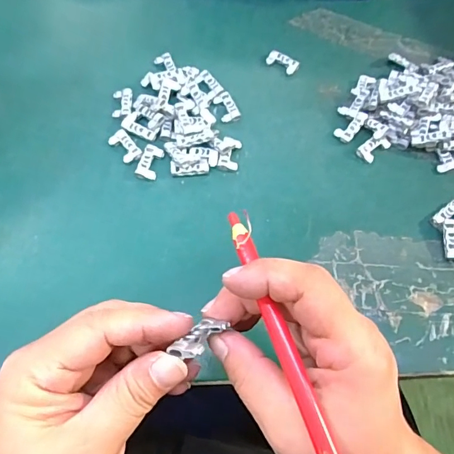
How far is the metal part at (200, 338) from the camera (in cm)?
19.3
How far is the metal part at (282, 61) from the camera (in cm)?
40.4
